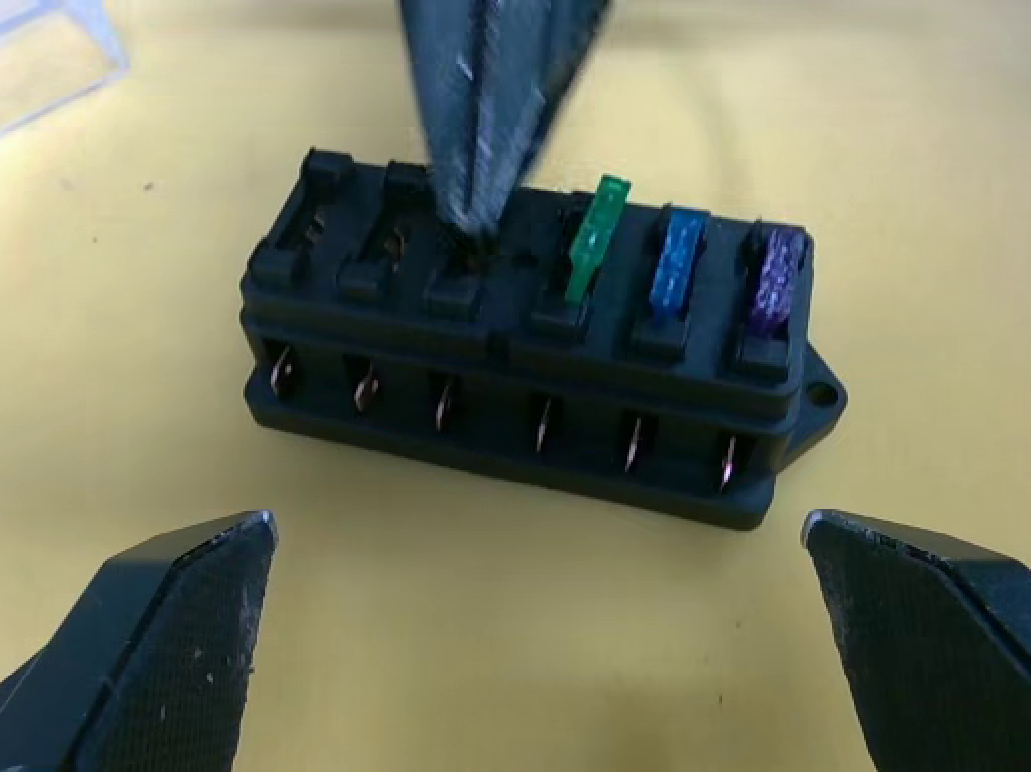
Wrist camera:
**Guess how far the teal fuse is from the lens. Give it in inches.**
Around 5.0 in

**Need to know how long the fuse box is before moving on. Give it in inches.**
Around 4.4 in

**Does the fuse box measure wider than 0.9 in across? Reply YES or NO.**
YES

